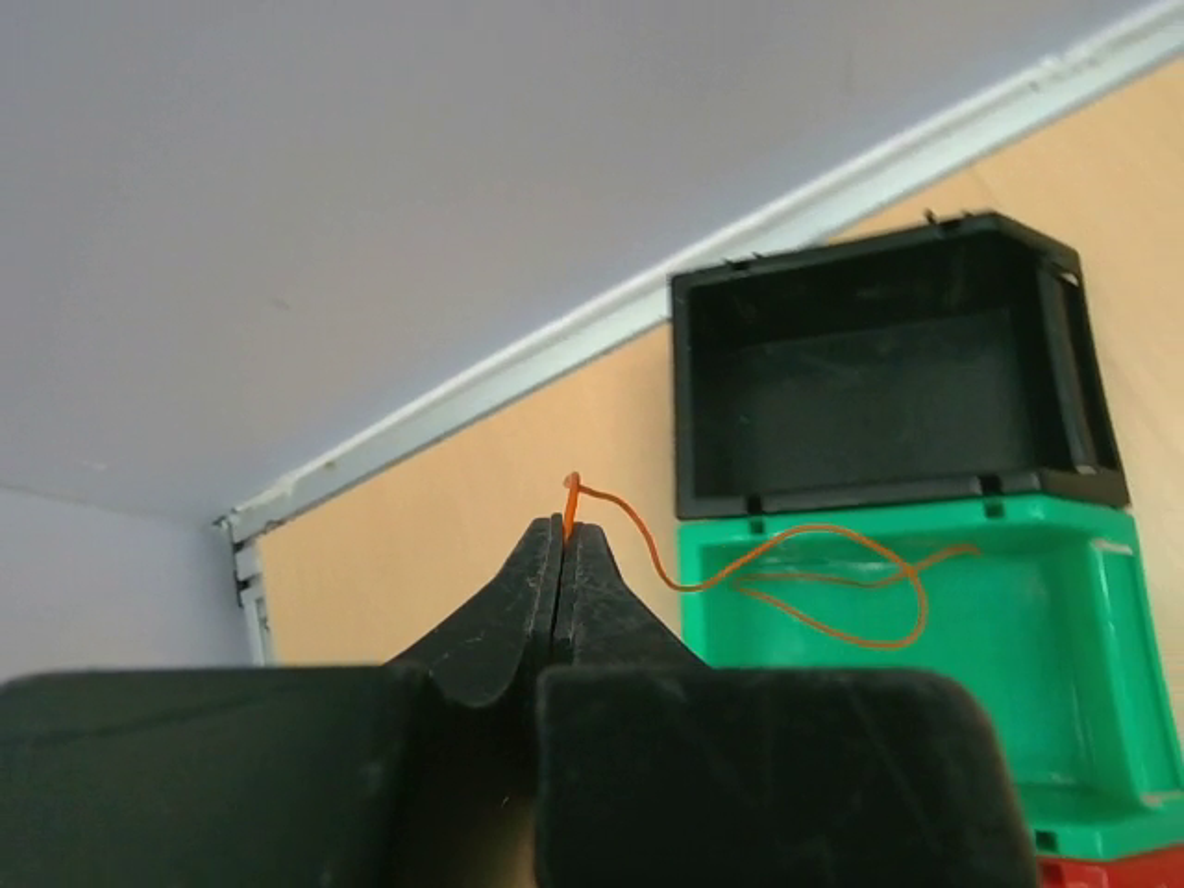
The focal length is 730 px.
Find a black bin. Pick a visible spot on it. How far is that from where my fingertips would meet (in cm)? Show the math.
Where the fingertips would meet: pixel (568, 533), depth ≈ 14.9 cm
Black bin: pixel (914, 365), depth ≈ 36.3 cm
Forward = object depth − fingertip depth = 36.3 − 14.9 = 21.4 cm
Right of the fingertips ≈ 16.6 cm
Down from the fingertips ≈ -6.1 cm
Total distance = √(forward² + right² + down²) = √(21.4² + 16.6² + (-6.1)²) = 27.8 cm
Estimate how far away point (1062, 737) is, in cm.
30.3
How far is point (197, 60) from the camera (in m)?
0.24
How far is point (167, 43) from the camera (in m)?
0.23
